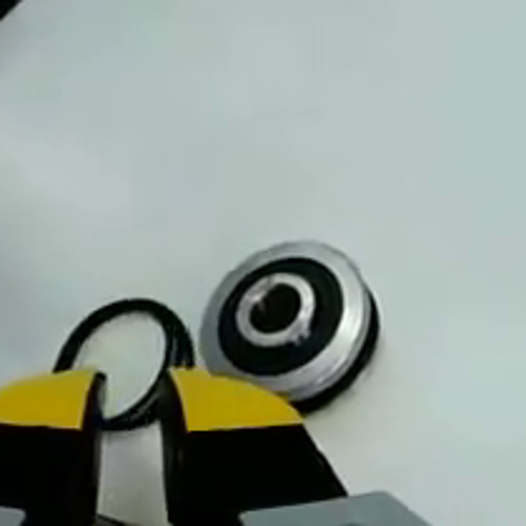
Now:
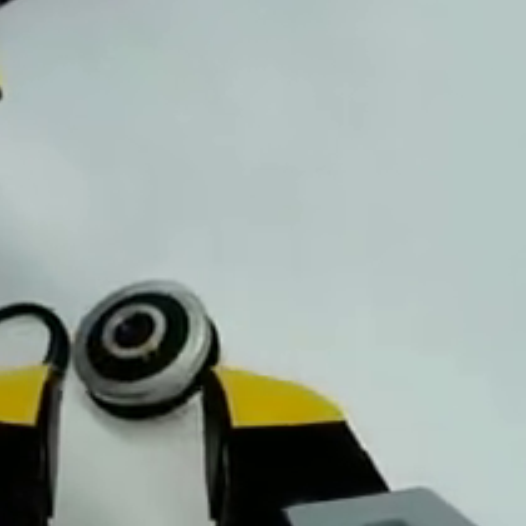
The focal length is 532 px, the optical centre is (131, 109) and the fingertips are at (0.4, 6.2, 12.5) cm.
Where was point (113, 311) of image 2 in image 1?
[243, 290]
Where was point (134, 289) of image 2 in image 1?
[259, 259]
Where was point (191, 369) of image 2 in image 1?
[357, 344]
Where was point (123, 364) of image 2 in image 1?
[268, 352]
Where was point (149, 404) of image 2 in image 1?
[310, 397]
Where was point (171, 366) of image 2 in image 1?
[330, 347]
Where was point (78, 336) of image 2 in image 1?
[205, 327]
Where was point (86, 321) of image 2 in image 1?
[211, 308]
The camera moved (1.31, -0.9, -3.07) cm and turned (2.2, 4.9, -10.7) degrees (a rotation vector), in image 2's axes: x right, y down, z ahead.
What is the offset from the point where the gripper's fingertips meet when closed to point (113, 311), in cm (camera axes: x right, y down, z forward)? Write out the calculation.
Match in image 1: (243, 290)
Lens distortion: too large to triangulate
Depth by eye ≈ 15.5 cm
Right of the camera ≈ -0.5 cm
Down from the camera ≈ 6.2 cm
From the fingertips = (right, down, depth) - fingertips = (-0.5, 6.2, 15.5) - (0.4, 6.2, 12.5) = (-0.9, 0.0, 3.0) cm
Would closing now pinch that exact spot? no
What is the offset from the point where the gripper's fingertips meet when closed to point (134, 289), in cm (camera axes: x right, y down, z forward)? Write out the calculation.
Match in image 1: (259, 259)
Lens distortion: too large to triangulate
Depth by eye ≈ 16.1 cm
Right of the camera ≈ 0.1 cm
Down from the camera ≈ 5.7 cm
From the fingertips = (right, down, depth) - fingertips = (0.1, 5.7, 16.1) - (0.4, 6.2, 12.5) = (-0.3, -0.5, 3.6) cm
Would closing now pinch that exact spot? no
